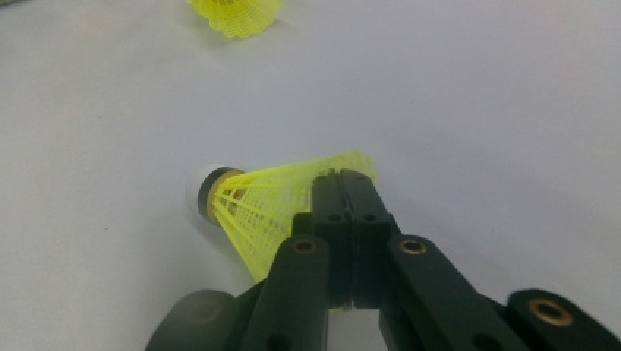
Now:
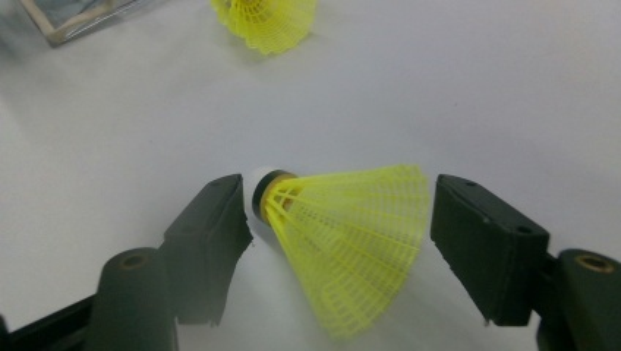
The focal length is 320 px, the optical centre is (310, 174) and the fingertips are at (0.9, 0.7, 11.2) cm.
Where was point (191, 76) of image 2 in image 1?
[148, 53]
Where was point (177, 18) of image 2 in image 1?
out of view
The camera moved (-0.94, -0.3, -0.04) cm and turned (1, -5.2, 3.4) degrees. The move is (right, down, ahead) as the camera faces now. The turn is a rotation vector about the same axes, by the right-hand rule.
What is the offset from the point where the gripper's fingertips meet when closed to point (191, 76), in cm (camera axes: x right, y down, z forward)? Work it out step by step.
Match in image 1: (148, 53)
Lens distortion: small
Without the rotation = (148, 53) rotated by (-1, 5.2, -3.4) degrees = (178, 73)
Disparity in x = 178 - 191 = -13 px
Pixels from centre = 178 - 310 = -132 px
Depth = (focal length × move right - pixels from centre × move ahead) / disparity = (320 × (-0.94) - (-132) × (-0.04)) / (-13) = (-300.8 - 5.28) / (-13) = -306.08 / (-13) = 23.5 cm
Right of the camera = (x - centre x) × depth / focal length = (191 - 310) × 23.5 / 320 = -8.7 cm
Down from the camera = (y - centre y) × depth / focal length = (76 - 174) × 23.5 / 320 = -7.2 cm
From the fingertips = (right, down, depth) - fingertips = (-8.7, -7.2, 23.5) - (0.9, 0.7, 11.2) = (-9.6, -7.9, 12.3) cm
Is that point where the fingertips would close? no
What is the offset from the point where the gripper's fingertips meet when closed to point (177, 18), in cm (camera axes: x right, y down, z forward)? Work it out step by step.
Match in image 1: out of view, so can't triangulate
Estimated depth ≈ 28.9 cm
Right of the camera ≈ -12.1 cm
Down from the camera ≈ -14.3 cm
From the fingertips = (right, down, depth) - fingertips = (-12.1, -14.3, 28.9) - (0.9, 0.7, 11.2) = (-13.0, -15.0, 17.7) cm
Is that point where the fingertips would close? no
